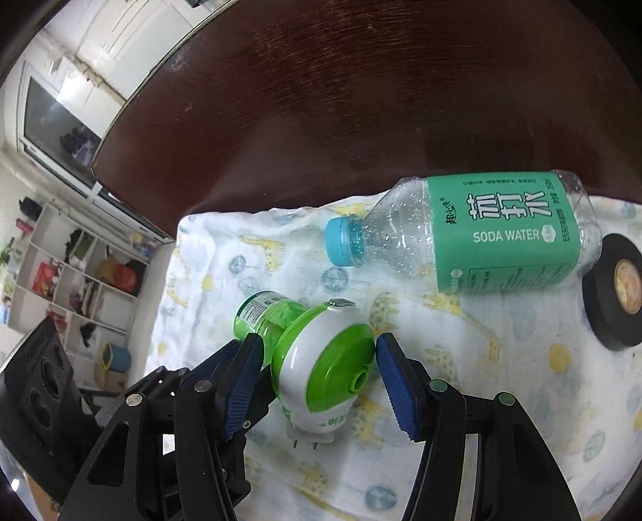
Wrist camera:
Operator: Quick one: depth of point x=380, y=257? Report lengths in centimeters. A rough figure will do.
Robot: 13
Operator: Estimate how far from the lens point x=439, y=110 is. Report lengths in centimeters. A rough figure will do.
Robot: 9
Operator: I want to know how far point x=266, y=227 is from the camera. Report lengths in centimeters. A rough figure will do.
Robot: 19
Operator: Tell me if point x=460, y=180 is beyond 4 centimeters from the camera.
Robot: Yes.
